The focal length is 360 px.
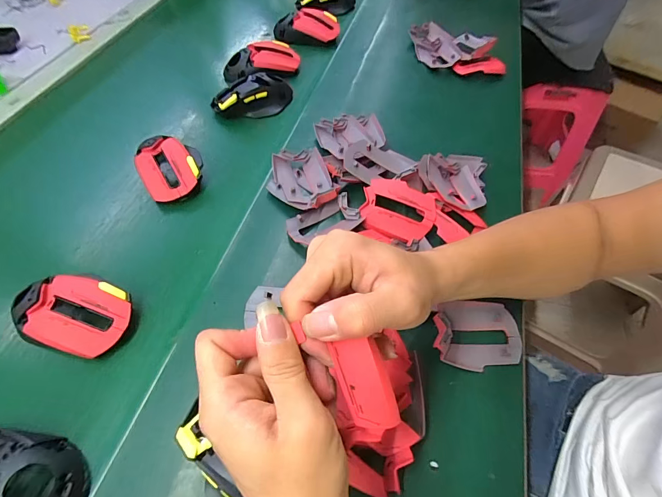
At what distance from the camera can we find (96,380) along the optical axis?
0.304 meters

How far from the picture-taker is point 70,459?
264 mm

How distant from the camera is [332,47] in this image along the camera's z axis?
616 mm

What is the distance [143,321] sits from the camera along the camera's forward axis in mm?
337

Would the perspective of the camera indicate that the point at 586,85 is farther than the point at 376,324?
Yes

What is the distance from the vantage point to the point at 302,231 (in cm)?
38.1

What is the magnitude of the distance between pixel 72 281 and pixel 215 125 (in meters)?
0.279

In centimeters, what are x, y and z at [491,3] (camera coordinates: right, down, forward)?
(34.1, -52.1, 76.4)

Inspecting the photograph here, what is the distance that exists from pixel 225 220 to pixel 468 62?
1.464ft

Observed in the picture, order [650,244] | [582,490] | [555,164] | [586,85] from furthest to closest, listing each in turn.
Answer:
[555,164], [586,85], [582,490], [650,244]

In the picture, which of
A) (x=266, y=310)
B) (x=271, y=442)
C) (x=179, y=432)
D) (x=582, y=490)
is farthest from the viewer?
(x=582, y=490)

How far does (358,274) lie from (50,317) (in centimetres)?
27.3

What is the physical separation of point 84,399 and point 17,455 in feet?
0.174

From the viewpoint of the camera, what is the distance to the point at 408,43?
2.057 ft

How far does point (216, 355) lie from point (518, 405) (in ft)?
0.837

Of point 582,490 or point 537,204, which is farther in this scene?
point 537,204

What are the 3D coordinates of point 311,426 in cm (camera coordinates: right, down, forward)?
(-0.9, 8.2, 16.6)

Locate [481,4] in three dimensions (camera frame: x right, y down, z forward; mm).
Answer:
(312, -506, 747)

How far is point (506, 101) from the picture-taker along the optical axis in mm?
540

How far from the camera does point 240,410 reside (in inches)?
6.78

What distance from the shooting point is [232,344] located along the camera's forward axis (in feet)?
0.626

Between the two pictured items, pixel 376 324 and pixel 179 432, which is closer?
pixel 376 324

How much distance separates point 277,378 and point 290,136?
1.246ft
